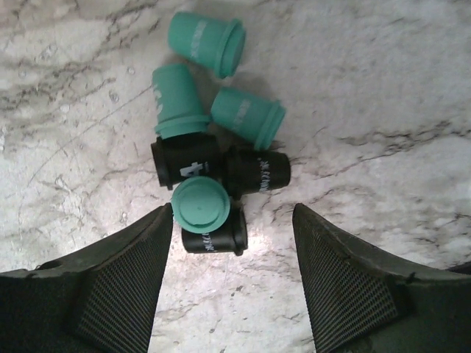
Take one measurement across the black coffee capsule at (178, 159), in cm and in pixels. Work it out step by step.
True span ≈ 4.2 cm
Edges: (155, 165), (219, 150)
Span in pixels = sqrt((219 - 155)^2 + (165 - 150)^2) = 66 px
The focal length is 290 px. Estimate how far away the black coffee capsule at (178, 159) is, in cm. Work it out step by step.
Distance = focal length * true span / span in pixels = 290 * 4.2 / 66 = 18.5 cm
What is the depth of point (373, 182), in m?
0.221
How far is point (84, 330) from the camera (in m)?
0.066
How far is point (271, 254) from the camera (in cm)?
23.2
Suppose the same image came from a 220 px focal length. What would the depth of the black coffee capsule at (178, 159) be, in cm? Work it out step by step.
Distance = focal length * true span / span in pixels = 220 * 4.2 / 66 = 14.0 cm
